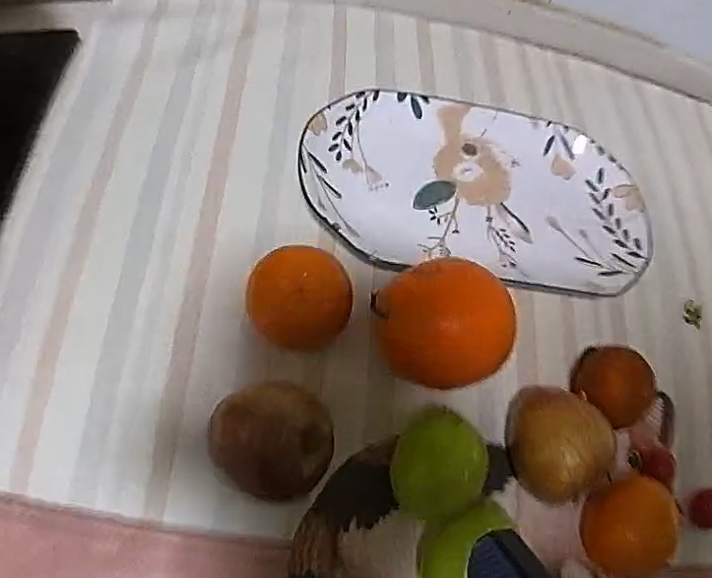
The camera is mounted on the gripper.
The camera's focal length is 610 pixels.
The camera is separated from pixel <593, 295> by 43.5 cm.
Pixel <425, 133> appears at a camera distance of 46.4 cm.
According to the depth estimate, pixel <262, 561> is 31.1 cm from the camera.
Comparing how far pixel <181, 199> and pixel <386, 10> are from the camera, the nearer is pixel <181, 199>.
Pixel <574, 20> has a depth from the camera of 54.3 cm.
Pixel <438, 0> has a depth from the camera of 53.5 cm.
